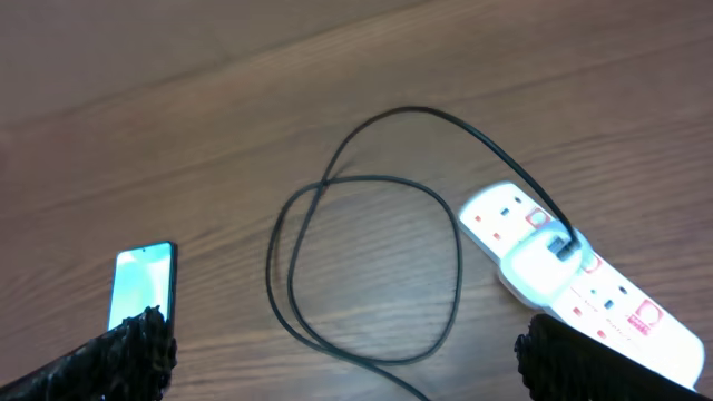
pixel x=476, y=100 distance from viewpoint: 41 cm
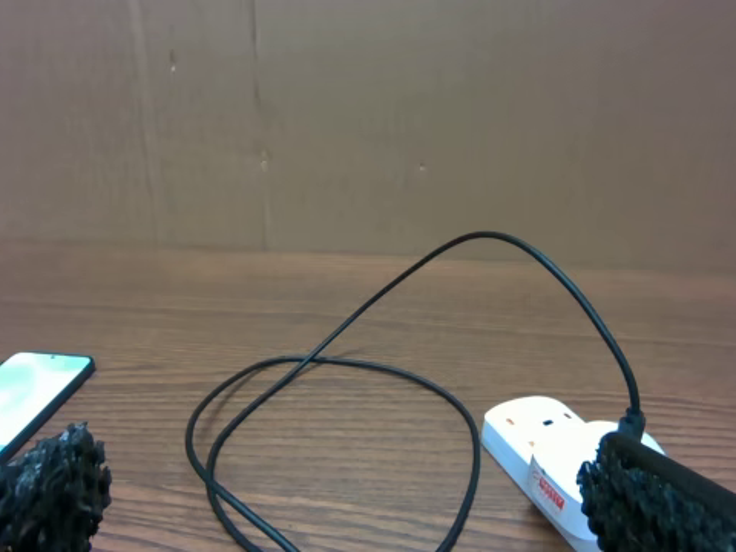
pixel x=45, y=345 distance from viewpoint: 44 cm
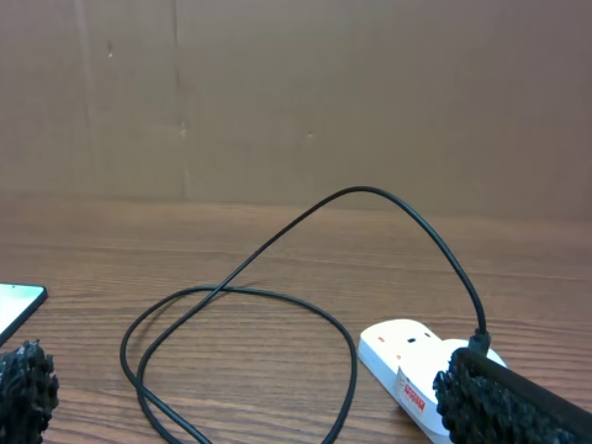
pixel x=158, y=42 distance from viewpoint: 54 cm
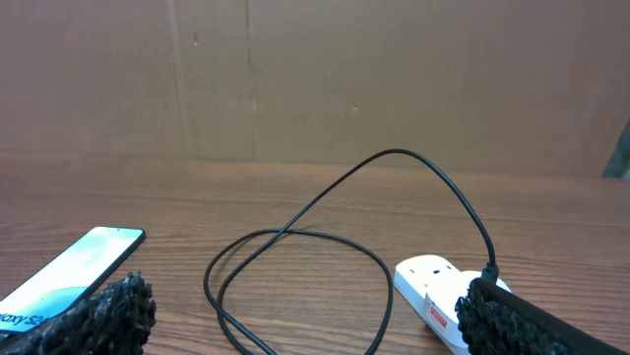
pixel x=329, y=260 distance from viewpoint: 38 cm
